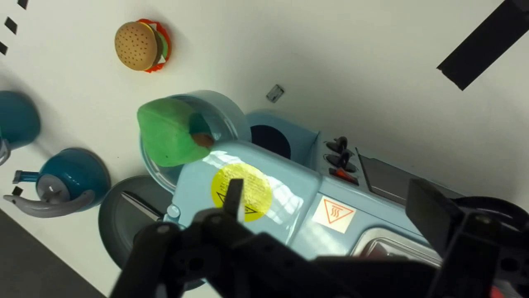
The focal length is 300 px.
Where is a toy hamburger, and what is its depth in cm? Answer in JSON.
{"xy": [142, 42], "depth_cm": 43.7}
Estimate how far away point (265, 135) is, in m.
0.46
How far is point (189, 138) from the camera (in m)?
0.27
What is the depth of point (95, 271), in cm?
69.3
